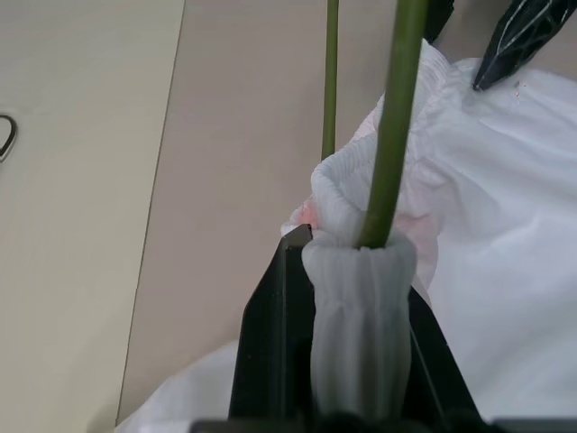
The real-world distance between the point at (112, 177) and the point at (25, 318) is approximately 6.0 inches.
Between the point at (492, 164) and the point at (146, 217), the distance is 10.8 inches.
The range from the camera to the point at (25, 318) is 12.6 inches.
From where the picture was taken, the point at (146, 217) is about 12.7 inches away.
